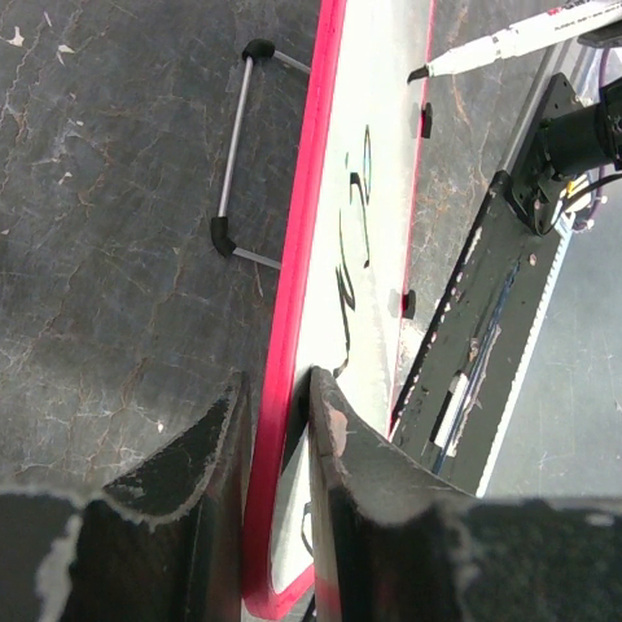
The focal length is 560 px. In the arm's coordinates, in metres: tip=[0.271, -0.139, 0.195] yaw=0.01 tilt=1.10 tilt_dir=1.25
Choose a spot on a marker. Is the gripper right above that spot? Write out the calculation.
Marker: pixel (525, 31)
Spot straight below the gripper: (94, 384)
Error right in the picture: about 0.072 m
Error up in the picture: about 0.108 m
Picture right, in the arm's axes = (cos(yaw), sin(yaw)) = (cos(0.01), sin(0.01)) = (1.000, 0.010)
Picture up, in the arm's axes = (-sin(yaw), cos(yaw)) = (-0.010, 1.000)
Move = error right * picture right + error up * picture up = 0.072 * (1.000, 0.010) + 0.108 * (-0.010, 1.000) = (0.071, 0.109) m
Goal = tip + move = (0.271, -0.139) + (0.071, 0.109) = (0.342, -0.030) m
Distance to move = sqrt(0.071^2 + 0.109^2) = 0.130 m
Lined up (within 0.02 m)? 0.130 >= 0.02, so no
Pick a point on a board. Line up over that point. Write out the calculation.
Board: pixel (334, 307)
Spot straight below the gripper: (94, 384)
Error right in the picture: about 0.018 m
Error up in the picture: about 0.021 m
Picture right, in the arm's axes = (cos(yaw), sin(yaw)) = (cos(0.01), sin(0.01)) = (1.000, 0.010)
Picture up, in the arm's axes = (-sin(yaw), cos(yaw)) = (-0.010, 1.000)
Move = error right * picture right + error up * picture up = 0.018 * (1.000, 0.010) + 0.021 * (-0.010, 1.000) = (0.018, 0.021) m
Goal = tip + move = (0.271, -0.139) + (0.018, 0.021) = (0.289, -0.118) m
Distance to move = sqrt(0.018^2 + 0.021^2) = 0.028 m
Already lined up (within 0.02 m)? 0.028 >= 0.02, so no
